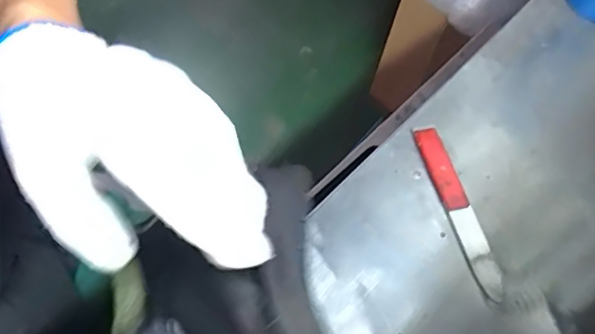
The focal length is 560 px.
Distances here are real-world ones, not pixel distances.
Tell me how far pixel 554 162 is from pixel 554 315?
14.5 cm

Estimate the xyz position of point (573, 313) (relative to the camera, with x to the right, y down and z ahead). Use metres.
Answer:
(0.216, 0.114, 0.434)

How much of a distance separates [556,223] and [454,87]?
16.1 cm

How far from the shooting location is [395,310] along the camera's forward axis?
426 mm

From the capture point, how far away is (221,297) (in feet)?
0.909

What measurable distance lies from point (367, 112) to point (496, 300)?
40.39 inches

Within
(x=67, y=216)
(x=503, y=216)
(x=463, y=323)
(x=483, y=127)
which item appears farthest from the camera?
(x=483, y=127)

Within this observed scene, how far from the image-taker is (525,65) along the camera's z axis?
22.60 inches

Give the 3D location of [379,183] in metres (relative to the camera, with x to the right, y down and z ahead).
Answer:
(0.072, 0.015, 0.490)

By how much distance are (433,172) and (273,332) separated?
28.5cm

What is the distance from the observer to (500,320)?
42.4 centimetres

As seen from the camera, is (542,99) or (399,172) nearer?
(399,172)

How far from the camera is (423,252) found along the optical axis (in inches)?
17.83

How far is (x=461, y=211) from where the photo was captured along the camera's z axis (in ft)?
1.540

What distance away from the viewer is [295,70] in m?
1.532

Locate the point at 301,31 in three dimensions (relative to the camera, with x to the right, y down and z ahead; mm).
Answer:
(12, -379, 1555)

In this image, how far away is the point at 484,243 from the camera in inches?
18.00

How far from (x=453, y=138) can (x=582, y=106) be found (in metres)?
0.147

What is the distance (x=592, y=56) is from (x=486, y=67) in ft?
0.397

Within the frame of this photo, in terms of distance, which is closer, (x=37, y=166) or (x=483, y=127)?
(x=37, y=166)

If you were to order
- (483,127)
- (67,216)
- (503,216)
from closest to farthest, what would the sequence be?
(67,216), (503,216), (483,127)

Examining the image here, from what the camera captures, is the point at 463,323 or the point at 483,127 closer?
the point at 463,323

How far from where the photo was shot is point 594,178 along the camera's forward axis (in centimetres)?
50.0
